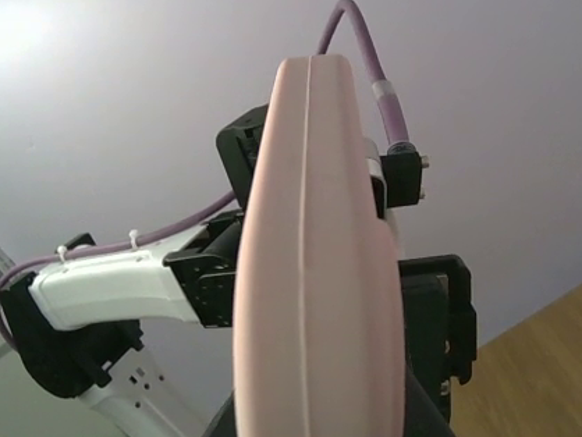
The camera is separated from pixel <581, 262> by 79 cm.
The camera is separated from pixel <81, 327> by 49 cm.
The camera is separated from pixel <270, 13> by 74 cm.
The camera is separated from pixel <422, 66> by 74 cm.
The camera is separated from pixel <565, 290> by 80 cm.
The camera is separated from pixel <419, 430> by 7 cm.
